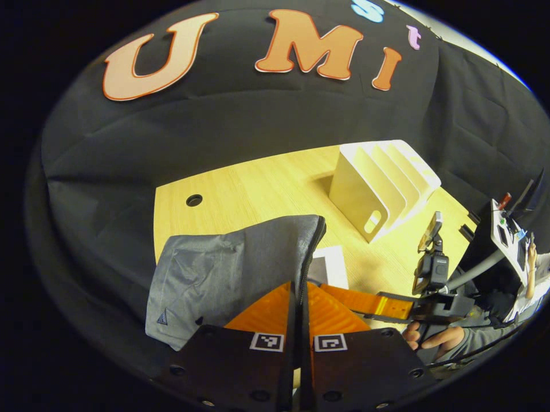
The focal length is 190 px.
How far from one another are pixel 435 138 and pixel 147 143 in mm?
1633

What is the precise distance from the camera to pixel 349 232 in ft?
1.63

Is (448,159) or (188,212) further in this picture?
(448,159)

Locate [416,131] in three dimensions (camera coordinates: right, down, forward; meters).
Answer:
(1.055, -0.673, 0.984)

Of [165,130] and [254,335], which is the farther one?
[165,130]

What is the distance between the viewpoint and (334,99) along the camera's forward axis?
604 mm

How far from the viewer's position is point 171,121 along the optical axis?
439 mm

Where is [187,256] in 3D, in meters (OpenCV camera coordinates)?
(-0.205, 0.127, 0.373)

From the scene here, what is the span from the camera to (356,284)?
375 mm

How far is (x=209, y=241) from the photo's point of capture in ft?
1.32

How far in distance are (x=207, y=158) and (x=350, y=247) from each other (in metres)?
0.58

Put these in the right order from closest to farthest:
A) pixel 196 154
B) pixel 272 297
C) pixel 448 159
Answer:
pixel 272 297 < pixel 196 154 < pixel 448 159

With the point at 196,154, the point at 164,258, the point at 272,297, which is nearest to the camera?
the point at 272,297

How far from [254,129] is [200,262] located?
0.52 metres

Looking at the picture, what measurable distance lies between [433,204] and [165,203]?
101.8 centimetres

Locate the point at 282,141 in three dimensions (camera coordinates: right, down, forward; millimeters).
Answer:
(24, -302, 714)

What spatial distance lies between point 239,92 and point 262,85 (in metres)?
0.08

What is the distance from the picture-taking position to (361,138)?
880 mm

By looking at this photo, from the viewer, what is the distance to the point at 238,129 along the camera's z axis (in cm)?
58.3

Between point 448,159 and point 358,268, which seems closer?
point 358,268

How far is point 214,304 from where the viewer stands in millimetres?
299

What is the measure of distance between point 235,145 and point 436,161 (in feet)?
4.29

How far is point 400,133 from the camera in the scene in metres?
0.98
